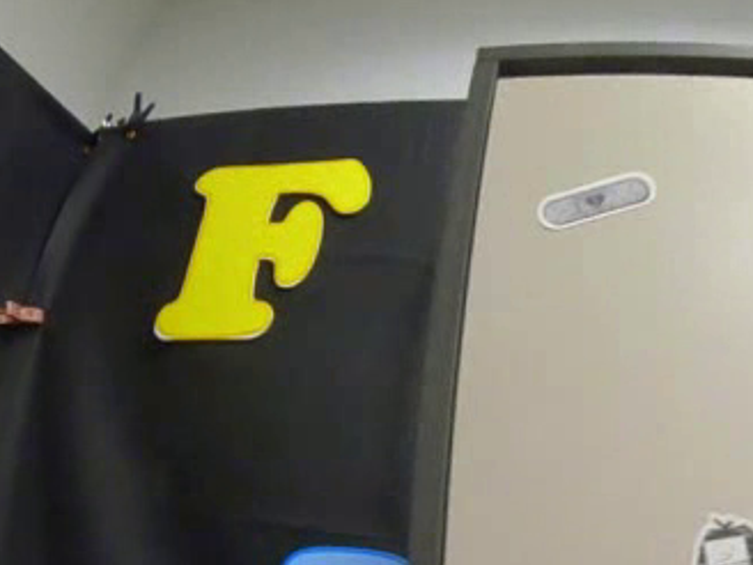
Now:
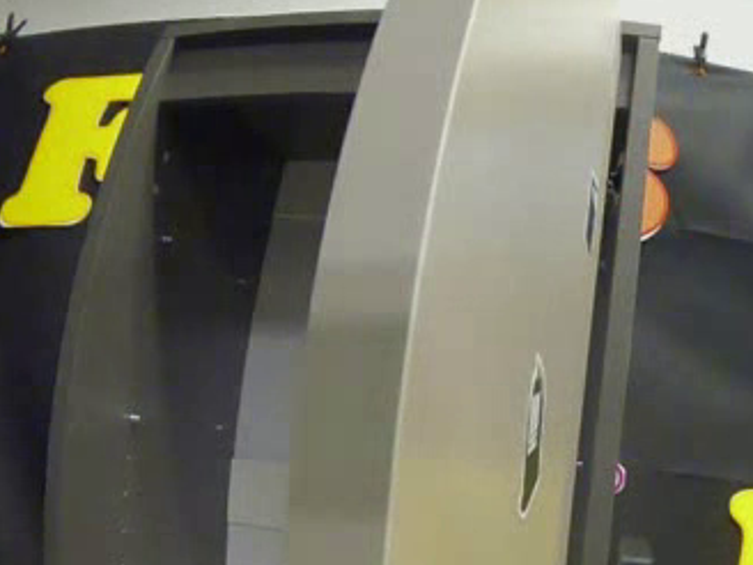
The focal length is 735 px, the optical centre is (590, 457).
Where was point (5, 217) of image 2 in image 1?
[163, 327]
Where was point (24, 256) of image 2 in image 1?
[192, 373]
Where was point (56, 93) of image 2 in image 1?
[210, 183]
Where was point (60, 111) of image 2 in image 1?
[219, 205]
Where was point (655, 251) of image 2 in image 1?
out of view
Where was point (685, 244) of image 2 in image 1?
out of view
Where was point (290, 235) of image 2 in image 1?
hidden
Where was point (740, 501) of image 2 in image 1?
out of view
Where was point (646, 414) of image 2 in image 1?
out of view
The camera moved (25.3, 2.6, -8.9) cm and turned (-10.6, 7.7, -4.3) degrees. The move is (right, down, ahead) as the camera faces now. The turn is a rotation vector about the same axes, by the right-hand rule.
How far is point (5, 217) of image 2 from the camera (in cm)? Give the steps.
Match in image 1: (163, 327)
Lens distortion: too large to triangulate
Depth ~ 85.8 cm
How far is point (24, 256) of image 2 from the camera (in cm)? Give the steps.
Match in image 1: (192, 373)
Lens distortion: too large to triangulate
Depth ~ 86.7 cm
